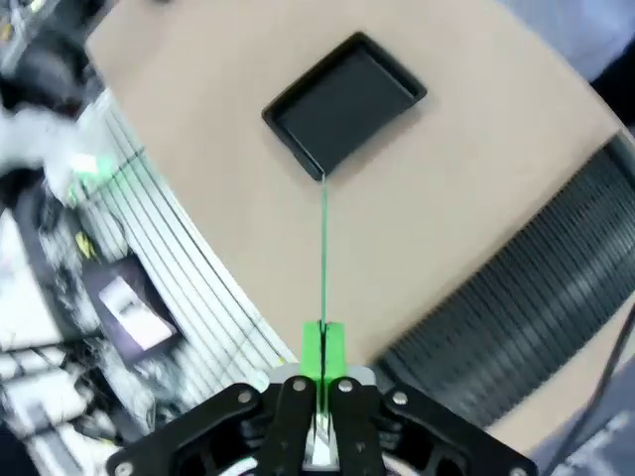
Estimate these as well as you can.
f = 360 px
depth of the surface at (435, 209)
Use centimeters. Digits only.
44.1
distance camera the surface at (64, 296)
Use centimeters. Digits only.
79.7
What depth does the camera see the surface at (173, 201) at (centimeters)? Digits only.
70.4
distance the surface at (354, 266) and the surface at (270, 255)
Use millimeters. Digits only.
121
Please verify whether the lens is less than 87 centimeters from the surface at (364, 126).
yes
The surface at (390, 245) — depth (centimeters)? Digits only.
45.6
